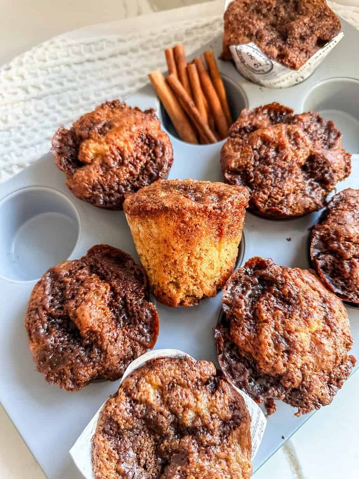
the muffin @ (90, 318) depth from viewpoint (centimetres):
33.2
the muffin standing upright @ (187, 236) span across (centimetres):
6.3
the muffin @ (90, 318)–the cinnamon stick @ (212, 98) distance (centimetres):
16.3
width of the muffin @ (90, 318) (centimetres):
7.6
